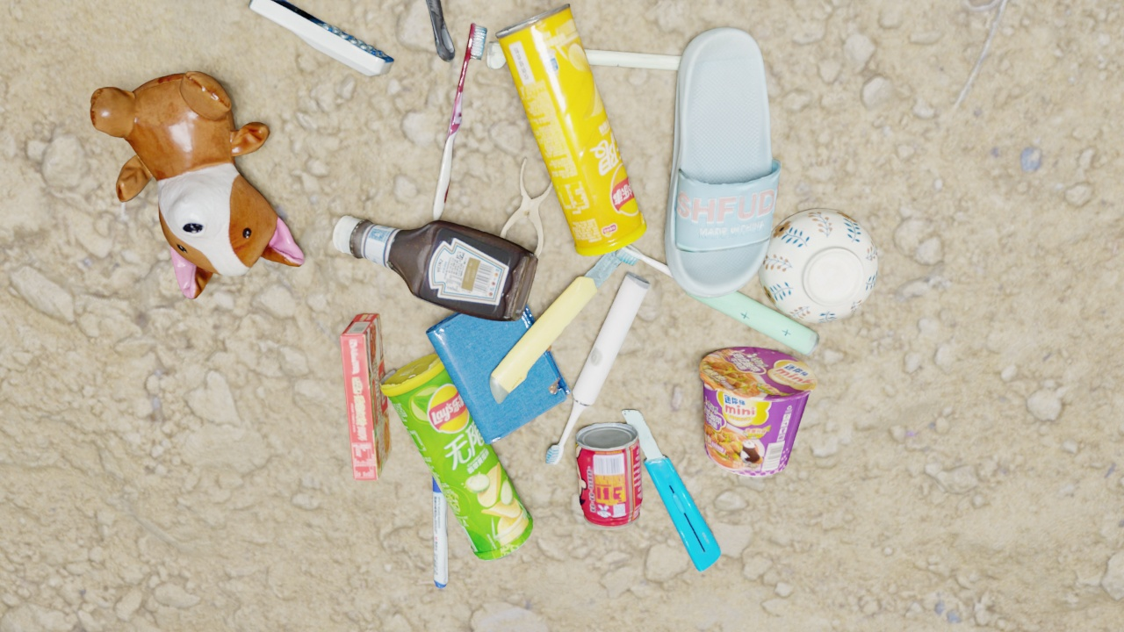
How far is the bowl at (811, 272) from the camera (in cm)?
77.5
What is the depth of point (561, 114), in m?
0.689
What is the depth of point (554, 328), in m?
0.774
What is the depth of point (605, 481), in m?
0.800
